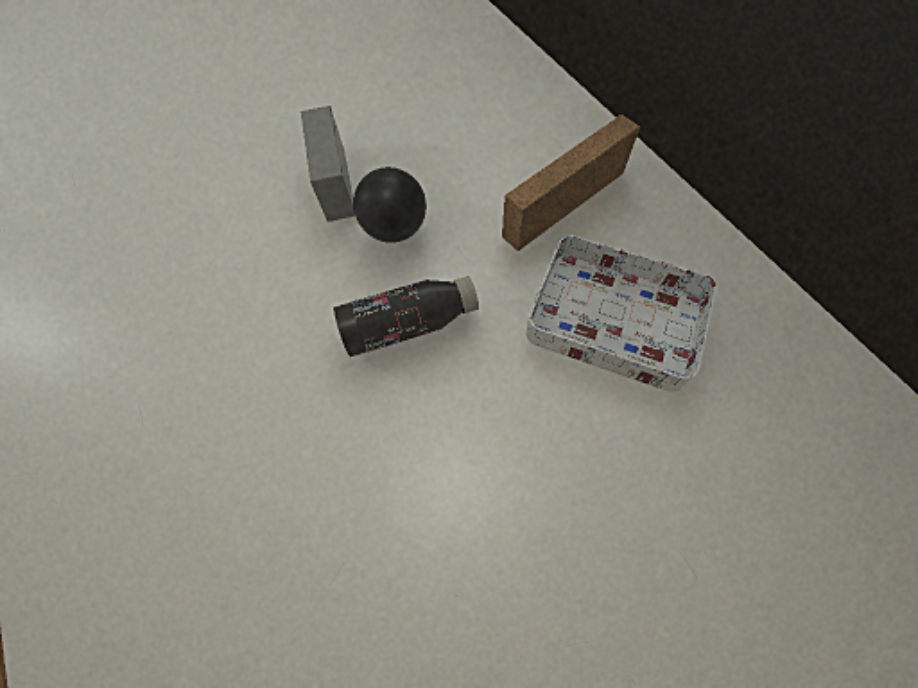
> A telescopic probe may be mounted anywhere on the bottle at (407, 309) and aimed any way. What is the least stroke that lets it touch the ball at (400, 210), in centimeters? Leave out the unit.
5.3
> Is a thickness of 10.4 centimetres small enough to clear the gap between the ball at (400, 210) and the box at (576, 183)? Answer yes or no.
no
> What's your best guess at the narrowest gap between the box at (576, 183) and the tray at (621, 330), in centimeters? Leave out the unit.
2.9
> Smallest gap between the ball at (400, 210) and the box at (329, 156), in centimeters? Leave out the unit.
1.1
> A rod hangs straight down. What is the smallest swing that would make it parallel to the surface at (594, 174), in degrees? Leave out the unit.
0
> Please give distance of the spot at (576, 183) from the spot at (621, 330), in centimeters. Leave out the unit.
14.0
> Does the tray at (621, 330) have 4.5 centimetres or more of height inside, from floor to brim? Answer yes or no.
no
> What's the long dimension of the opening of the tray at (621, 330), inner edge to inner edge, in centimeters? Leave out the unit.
13.2
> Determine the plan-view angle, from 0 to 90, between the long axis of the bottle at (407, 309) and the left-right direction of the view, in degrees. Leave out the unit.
18
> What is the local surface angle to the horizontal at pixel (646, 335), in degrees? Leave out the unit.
0
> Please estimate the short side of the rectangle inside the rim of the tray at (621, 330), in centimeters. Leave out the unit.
9.7
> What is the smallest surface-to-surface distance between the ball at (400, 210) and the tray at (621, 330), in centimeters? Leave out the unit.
12.2
